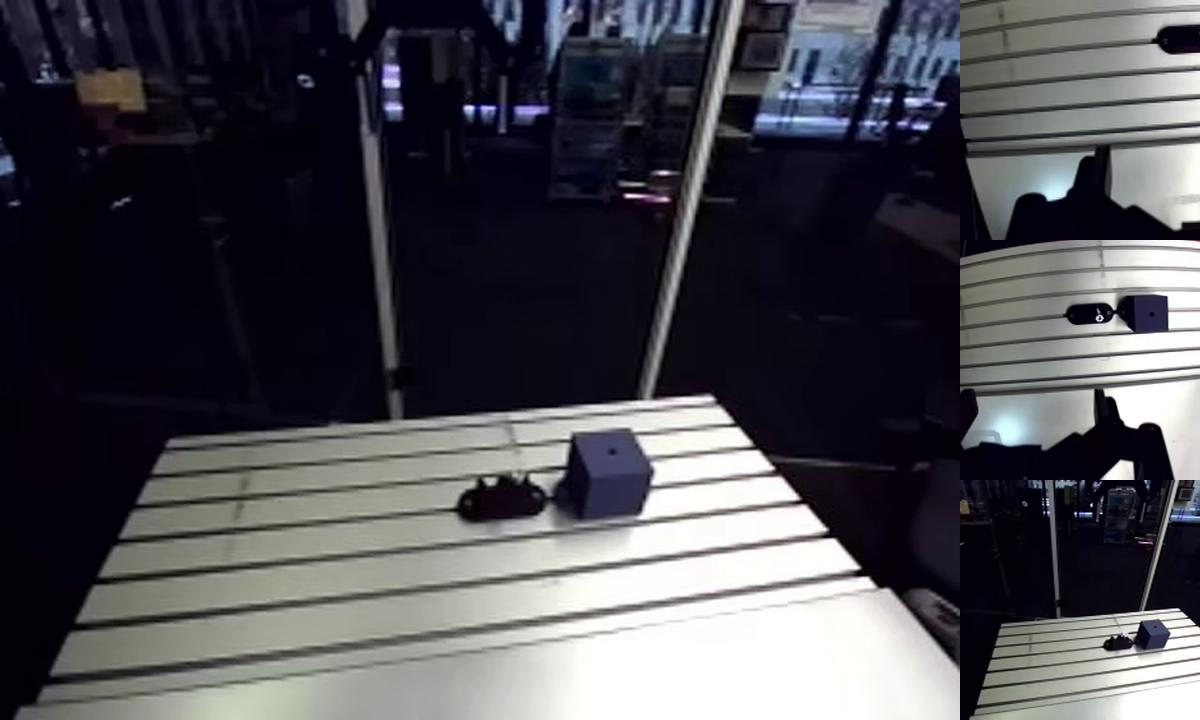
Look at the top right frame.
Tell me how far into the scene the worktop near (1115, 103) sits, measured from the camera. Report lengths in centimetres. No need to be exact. Approximately 58 cm
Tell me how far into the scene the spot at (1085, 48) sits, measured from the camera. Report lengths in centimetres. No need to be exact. Approximately 56 cm
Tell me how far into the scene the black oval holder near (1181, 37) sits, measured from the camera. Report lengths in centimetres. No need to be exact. Approximately 51 cm
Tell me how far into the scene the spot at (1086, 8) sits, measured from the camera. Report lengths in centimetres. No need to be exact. Approximately 53 cm
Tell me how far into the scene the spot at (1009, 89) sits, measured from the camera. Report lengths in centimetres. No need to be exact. Approximately 60 cm
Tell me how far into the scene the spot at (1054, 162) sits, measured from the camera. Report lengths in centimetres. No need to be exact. Approximately 62 cm
